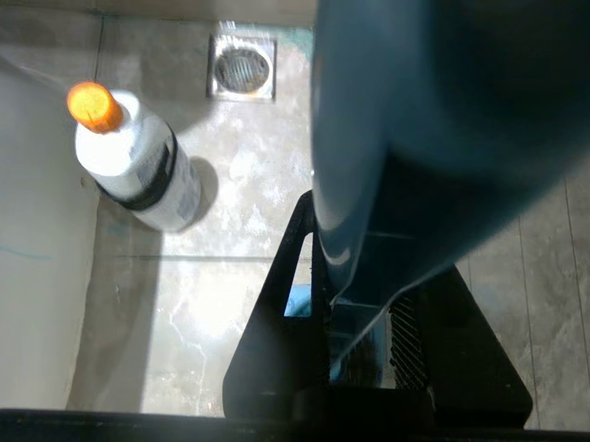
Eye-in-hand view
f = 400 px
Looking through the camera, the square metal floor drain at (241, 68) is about 23.6 in away.
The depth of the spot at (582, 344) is 20.7 in.
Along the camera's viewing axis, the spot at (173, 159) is 16.1 in out.
